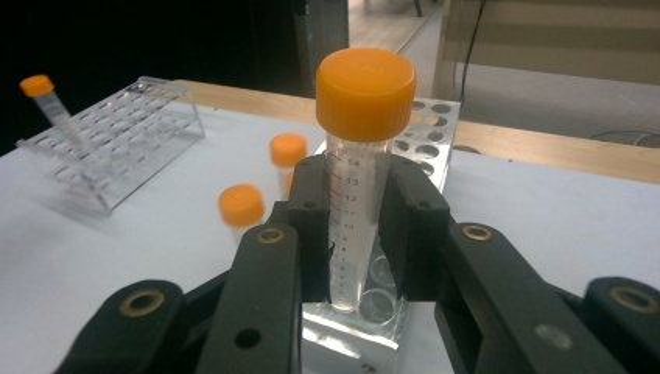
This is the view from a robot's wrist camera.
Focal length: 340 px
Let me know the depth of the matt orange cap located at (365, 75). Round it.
Estimated at 2 in.
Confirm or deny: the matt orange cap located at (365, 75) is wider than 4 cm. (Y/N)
N
